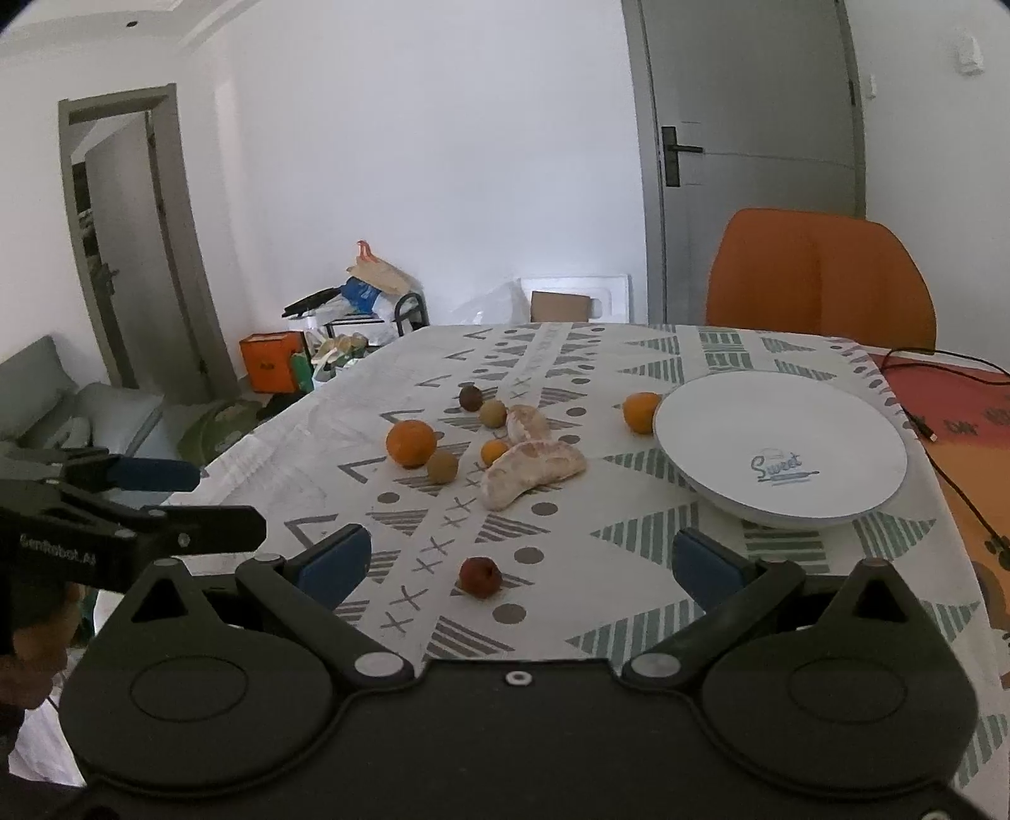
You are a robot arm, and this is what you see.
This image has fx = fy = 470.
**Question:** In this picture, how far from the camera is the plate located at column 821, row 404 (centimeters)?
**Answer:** 36.3 cm

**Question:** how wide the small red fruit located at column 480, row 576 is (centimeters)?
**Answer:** 2.7 cm

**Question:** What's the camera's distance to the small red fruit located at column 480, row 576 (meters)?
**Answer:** 0.266 m

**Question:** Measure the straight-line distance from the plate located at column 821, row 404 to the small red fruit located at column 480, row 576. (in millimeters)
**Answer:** 327 mm

